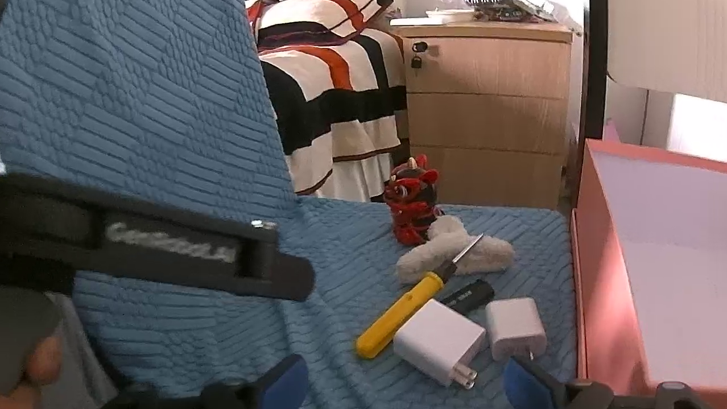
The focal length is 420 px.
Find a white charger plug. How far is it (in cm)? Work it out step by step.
Location: (439, 341)
Opposite edges: (407, 320), (470, 361)
Apparent size = sqrt((470 - 407)^2 + (361 - 320)^2) = 75 px
Real size: about 5.7 cm
Distance from the camera = focal length * real size / apparent size = 420 * 5.7 / 75 = 31.9 cm
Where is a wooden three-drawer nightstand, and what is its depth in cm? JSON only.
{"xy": [486, 87], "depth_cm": 95.6}
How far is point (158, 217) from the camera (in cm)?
9.5
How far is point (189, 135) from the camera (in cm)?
38.8
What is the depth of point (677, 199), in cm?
41.3
